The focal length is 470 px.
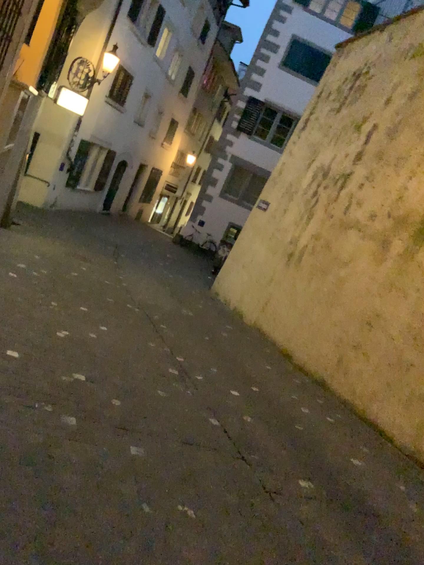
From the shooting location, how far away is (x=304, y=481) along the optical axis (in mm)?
3420

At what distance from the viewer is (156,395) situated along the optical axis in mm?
3961

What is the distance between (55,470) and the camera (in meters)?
2.26

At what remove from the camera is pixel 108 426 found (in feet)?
9.80

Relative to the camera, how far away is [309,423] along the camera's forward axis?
4836 millimetres

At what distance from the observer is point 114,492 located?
231cm

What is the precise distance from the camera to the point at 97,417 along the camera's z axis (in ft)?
9.96

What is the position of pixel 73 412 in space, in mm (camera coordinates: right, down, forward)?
(-866, 852, 2941)

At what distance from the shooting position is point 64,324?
15.3 ft

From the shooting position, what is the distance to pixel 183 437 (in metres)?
3.36

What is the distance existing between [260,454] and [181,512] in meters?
1.34

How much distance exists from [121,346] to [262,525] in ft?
8.74

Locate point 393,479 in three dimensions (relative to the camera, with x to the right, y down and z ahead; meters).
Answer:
(1.61, 1.79, 4.17)

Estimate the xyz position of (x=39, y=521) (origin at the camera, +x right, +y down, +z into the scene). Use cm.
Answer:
(-69, 98, 189)
